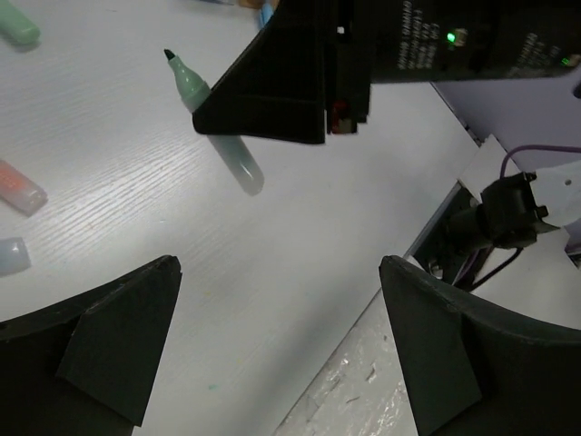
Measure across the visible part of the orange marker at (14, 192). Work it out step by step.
Real size ~ 2.4 cm
Endpoints: (7, 202), (26, 177)
Apparent size = sqrt((26 - 7)**2 + (202 - 177)**2) = 31 px
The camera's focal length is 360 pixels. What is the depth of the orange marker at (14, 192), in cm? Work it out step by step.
Distance from the camera = focal length * real size / apparent size = 360 * 2.4 / 31 = 27.9 cm
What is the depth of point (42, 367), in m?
0.07
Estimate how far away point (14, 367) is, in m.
0.06
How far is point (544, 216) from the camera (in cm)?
40.7
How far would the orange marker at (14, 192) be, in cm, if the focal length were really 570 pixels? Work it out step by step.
Distance from the camera = focal length * real size / apparent size = 570 * 2.4 / 31 = 44.1 cm
